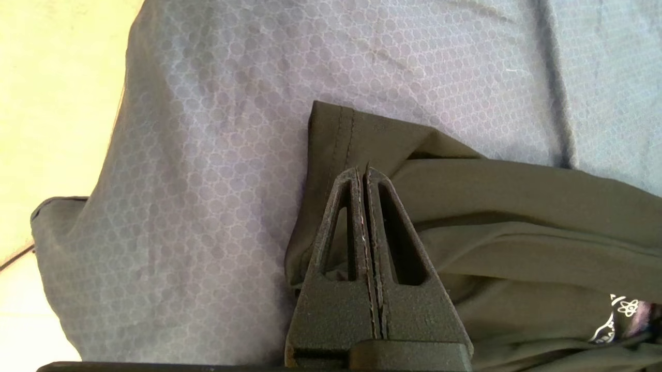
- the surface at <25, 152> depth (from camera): 23.4 in
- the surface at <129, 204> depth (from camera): 7.0 in
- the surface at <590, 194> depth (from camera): 10.0 in
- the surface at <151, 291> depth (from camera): 7.0 in
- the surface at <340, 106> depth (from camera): 7.0 in
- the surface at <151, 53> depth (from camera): 7.0 in
